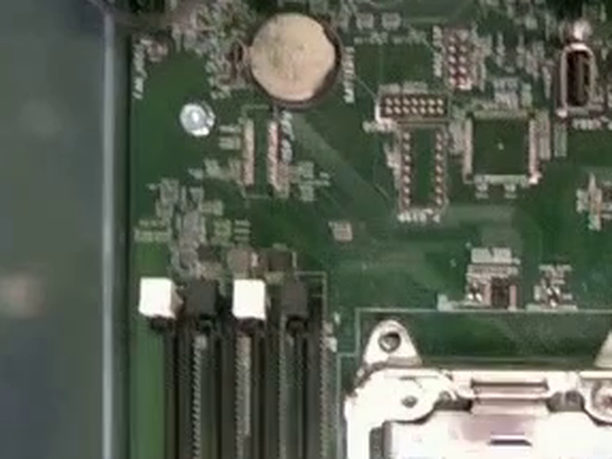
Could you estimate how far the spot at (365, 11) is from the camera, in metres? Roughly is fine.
It's 0.20 metres away.
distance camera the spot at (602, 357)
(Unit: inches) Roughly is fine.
The depth is 8 inches.
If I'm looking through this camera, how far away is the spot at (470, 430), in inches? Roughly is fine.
Around 8 inches.
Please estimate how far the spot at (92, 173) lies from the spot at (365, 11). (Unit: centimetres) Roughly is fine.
~7 centimetres
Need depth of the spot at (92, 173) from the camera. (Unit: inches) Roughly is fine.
About 8 inches from the camera.
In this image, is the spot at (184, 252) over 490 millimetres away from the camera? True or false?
false
